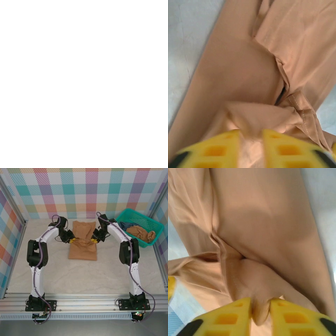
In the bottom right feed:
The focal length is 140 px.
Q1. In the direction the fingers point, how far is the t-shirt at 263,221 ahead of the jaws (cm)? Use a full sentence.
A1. The approach-axis offset between the TCP and the t-shirt at 263,221 is 5.7 centimetres.

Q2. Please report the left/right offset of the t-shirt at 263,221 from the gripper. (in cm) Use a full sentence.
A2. The left/right displacement of the t-shirt at 263,221 relative to the tool tip is 0.3 centimetres to the right.

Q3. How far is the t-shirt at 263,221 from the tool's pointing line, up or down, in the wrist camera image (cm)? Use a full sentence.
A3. The tool-frame vertical offset from the gripper line to the t-shirt at 263,221 comes out to 4.3 centimetres up.

